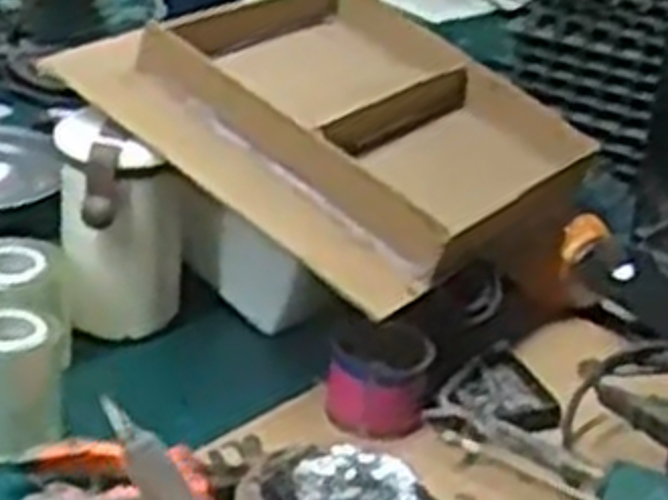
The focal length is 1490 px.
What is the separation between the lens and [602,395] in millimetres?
807

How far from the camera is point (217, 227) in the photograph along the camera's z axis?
0.902 metres

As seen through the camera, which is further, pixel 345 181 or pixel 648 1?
pixel 648 1

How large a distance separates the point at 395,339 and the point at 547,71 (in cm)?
32.0

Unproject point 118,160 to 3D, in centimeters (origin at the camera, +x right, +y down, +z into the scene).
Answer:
(-12.0, -5.0, 83.2)

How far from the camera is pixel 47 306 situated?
81.9 cm

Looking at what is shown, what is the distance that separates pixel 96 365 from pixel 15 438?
0.467ft

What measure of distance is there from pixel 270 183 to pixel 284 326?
105mm

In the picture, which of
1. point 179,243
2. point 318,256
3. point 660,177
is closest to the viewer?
point 660,177

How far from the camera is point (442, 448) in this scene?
0.804 metres

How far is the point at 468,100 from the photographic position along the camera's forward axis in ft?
3.305

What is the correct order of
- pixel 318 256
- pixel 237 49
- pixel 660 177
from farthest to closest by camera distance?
pixel 237 49, pixel 318 256, pixel 660 177

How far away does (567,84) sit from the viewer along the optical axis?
1.066 meters

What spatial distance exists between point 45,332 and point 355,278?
6.49 inches

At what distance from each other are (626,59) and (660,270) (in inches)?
12.92

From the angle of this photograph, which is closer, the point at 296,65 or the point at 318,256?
the point at 318,256

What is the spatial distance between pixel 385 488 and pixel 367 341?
159 mm

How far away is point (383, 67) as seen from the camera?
967 mm

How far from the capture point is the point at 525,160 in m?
0.935

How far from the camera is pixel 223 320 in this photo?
0.922 metres

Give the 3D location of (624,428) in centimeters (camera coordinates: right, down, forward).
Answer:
(15.4, 9.5, 79.4)

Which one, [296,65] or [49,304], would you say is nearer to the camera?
[49,304]

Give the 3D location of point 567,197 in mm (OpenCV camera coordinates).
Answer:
(157, -35, 996)
